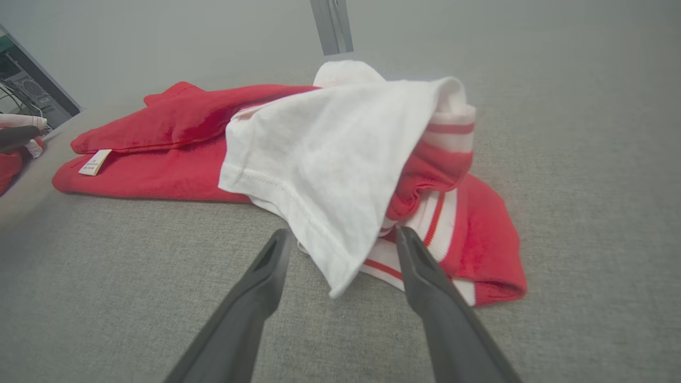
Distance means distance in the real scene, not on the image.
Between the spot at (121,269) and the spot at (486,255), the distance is 227mm.
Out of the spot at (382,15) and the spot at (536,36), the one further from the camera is the spot at (382,15).
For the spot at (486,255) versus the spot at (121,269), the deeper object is the spot at (121,269).
